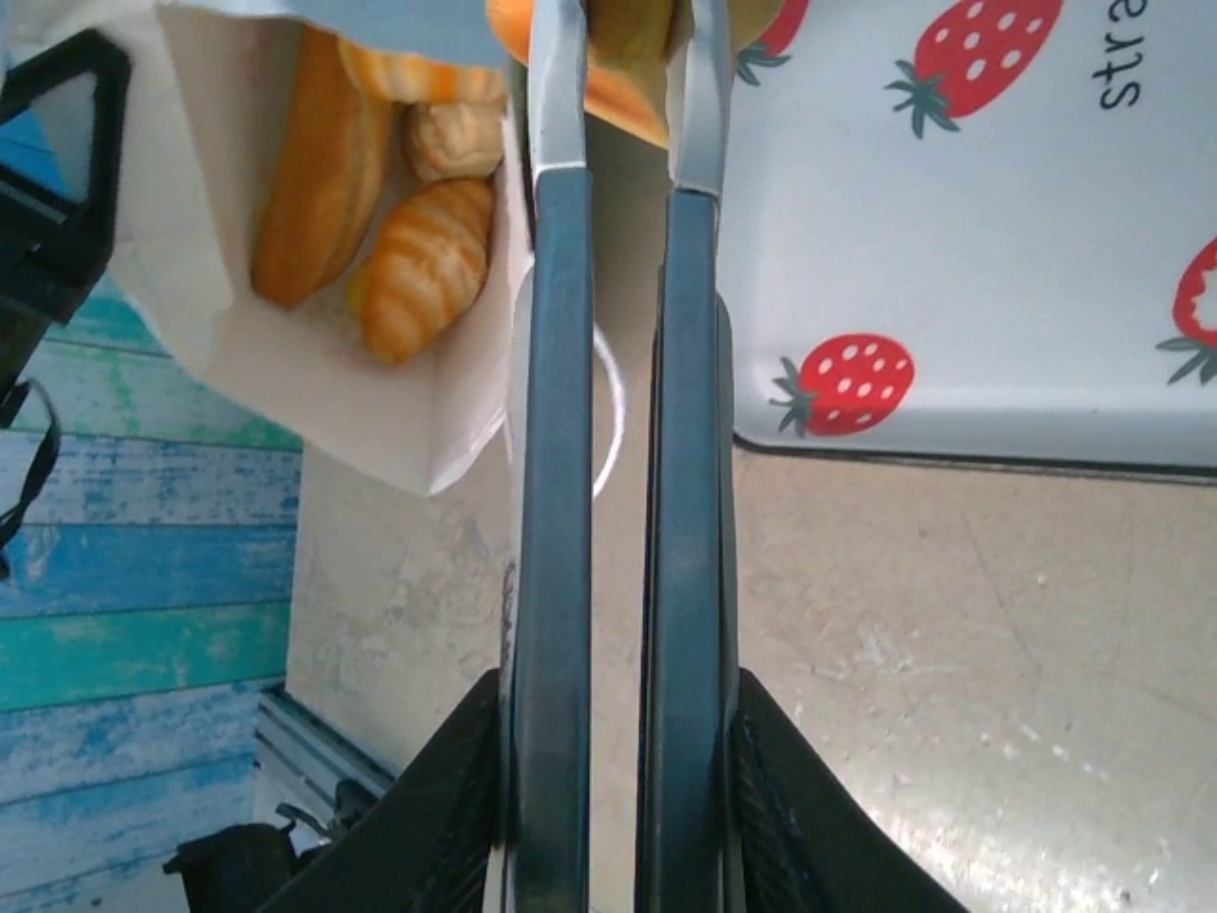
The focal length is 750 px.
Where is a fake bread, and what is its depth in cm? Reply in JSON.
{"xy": [423, 267], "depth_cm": 40.3}
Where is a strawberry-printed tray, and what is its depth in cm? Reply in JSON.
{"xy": [991, 248], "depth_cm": 27.0}
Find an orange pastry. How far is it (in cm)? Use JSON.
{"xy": [628, 94], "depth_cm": 13.8}
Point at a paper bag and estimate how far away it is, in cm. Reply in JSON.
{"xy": [248, 362], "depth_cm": 35.6}
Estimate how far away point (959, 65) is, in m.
0.28
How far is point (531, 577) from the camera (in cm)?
7.9
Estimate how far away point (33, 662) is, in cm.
64.4
